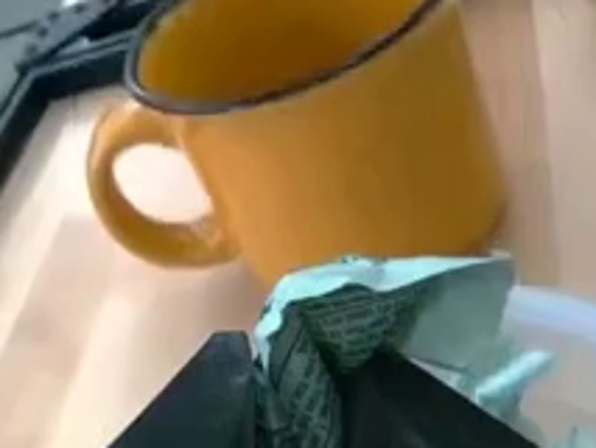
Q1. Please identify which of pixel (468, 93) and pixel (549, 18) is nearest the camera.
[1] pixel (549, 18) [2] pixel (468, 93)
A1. 2

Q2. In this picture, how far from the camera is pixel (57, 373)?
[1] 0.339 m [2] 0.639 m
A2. 1

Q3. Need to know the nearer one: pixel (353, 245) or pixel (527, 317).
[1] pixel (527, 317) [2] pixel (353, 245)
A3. 1

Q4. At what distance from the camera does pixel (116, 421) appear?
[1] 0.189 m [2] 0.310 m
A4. 2

